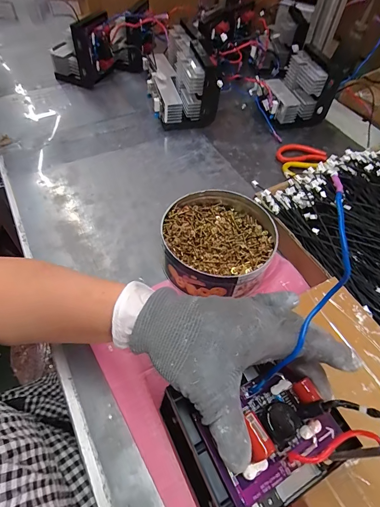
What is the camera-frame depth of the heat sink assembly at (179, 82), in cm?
63.8
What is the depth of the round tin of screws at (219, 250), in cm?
42.4
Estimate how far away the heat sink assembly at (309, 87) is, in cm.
64.0
